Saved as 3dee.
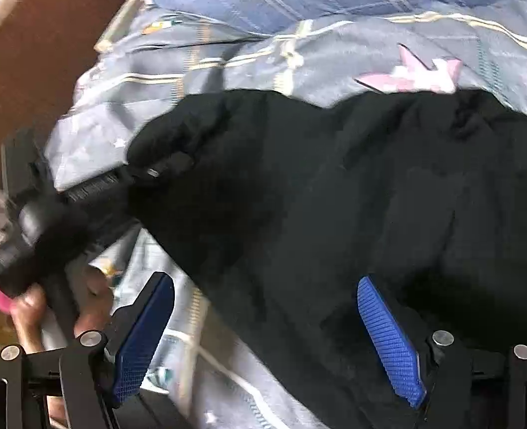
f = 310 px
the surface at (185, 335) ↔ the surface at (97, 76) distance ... 20 inches
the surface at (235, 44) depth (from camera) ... 18 inches
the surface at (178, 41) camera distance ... 18 inches
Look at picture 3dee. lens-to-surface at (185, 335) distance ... 11 inches
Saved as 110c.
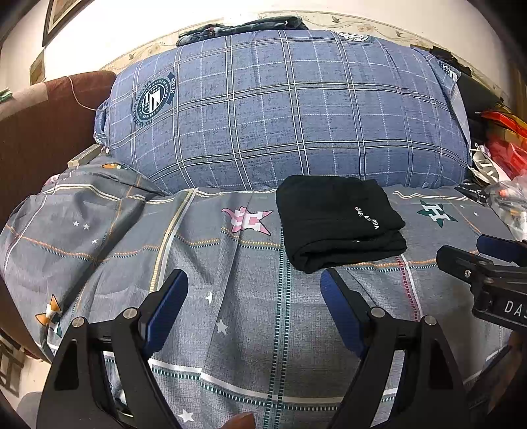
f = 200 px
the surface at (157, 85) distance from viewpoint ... 18 inches
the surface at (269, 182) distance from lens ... 20 inches
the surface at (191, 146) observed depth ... 19 inches
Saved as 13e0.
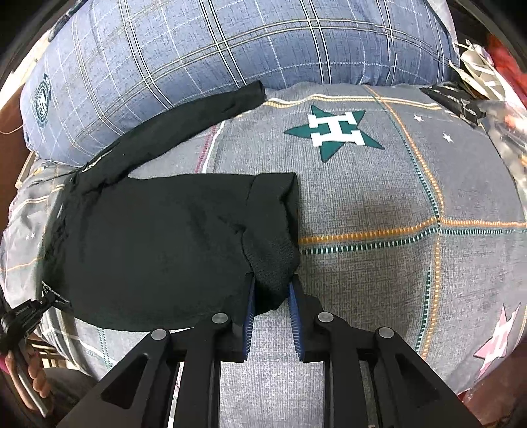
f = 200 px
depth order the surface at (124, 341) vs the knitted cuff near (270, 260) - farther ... The surface at (124, 341)
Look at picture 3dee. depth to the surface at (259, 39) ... 17 inches
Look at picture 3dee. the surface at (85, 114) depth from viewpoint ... 19 inches
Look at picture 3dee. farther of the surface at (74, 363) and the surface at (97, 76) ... The surface at (97, 76)
